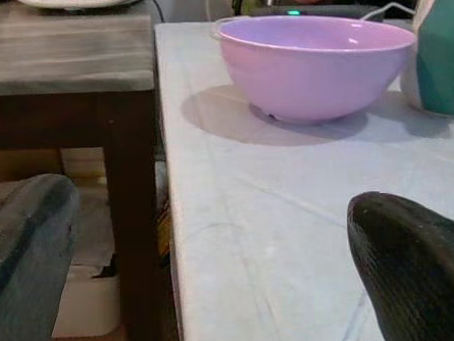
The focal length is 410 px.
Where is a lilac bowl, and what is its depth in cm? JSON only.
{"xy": [309, 69], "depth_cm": 26.2}
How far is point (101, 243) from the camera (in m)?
0.90
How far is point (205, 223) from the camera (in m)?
0.21
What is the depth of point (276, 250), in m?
0.19
